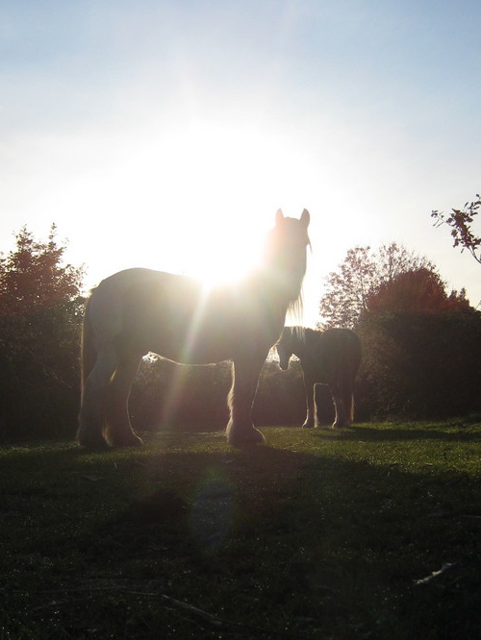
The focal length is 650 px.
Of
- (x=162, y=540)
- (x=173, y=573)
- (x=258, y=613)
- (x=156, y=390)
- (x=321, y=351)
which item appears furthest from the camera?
(x=156, y=390)

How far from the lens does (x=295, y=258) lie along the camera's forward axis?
9.74 meters

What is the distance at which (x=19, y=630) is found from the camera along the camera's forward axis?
2484 millimetres

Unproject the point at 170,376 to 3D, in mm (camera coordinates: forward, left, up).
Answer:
(18747, 2023, -1637)

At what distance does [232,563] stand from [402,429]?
1050 centimetres

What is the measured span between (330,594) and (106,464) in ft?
15.3

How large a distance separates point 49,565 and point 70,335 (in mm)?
14731

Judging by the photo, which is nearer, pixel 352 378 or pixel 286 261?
pixel 286 261

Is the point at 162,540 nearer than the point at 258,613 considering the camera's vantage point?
No

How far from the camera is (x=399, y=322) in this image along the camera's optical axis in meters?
20.2

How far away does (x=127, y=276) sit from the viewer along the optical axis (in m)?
9.32

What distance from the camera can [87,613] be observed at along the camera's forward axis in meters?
2.63

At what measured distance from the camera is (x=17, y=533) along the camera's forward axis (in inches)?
159

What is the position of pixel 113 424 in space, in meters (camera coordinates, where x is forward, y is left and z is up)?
(9.59, 1.89, -1.56)

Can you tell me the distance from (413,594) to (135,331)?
7116 millimetres

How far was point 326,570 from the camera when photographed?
119 inches

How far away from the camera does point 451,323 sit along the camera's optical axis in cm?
1944

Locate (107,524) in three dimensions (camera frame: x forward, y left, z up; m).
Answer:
(4.13, 0.87, -1.33)

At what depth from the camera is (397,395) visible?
19.4 metres

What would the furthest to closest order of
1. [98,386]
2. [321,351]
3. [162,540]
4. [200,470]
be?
[321,351]
[98,386]
[200,470]
[162,540]

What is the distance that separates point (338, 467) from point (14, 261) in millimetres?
31136

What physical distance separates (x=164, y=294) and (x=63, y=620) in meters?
6.86

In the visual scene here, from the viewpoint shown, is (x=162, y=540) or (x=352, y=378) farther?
(x=352, y=378)
